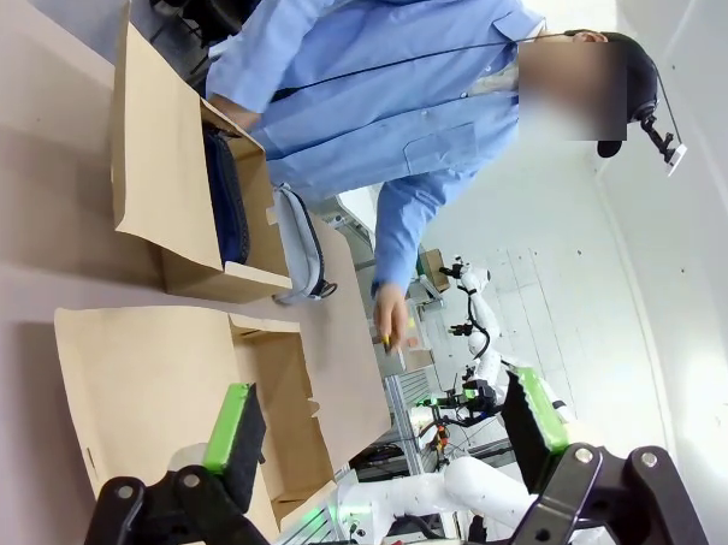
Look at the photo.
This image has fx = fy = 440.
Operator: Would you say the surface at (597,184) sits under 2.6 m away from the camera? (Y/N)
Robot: N
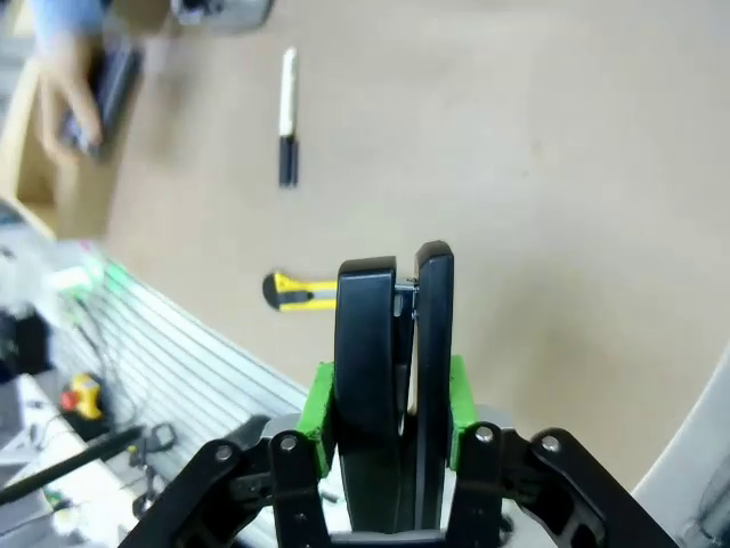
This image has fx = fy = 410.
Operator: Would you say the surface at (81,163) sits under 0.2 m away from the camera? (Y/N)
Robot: N
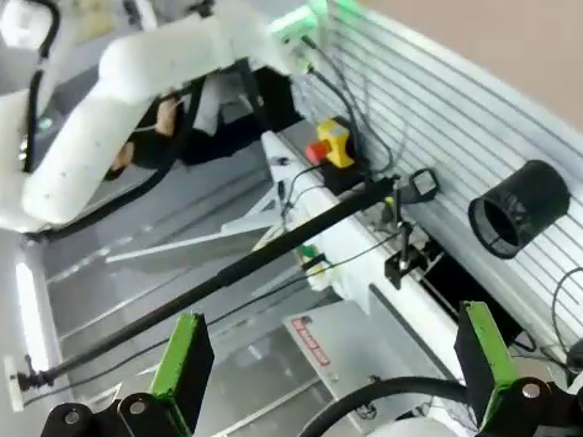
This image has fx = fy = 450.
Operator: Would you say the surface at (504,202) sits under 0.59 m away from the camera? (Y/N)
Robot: Y
